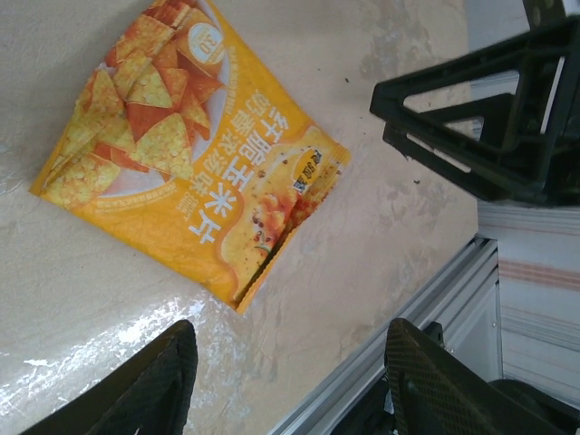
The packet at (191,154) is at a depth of 7.2 inches.
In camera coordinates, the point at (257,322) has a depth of 9.7 inches.
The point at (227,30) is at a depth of 7.5 inches.
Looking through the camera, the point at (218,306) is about 8.9 inches away.
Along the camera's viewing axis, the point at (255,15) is 8.8 inches out.
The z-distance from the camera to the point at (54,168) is 5.8 inches.
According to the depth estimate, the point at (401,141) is 9.0 inches from the camera.
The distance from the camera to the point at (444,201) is 16.6 inches.
